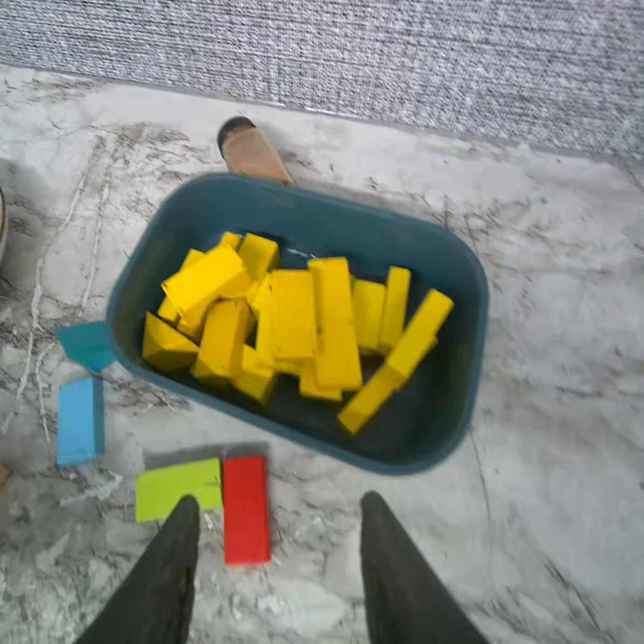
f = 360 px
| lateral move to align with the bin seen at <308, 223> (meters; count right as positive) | 0.021 |
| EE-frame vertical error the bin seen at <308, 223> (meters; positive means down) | -0.017 |
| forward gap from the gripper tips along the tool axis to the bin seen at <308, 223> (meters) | 0.231 |
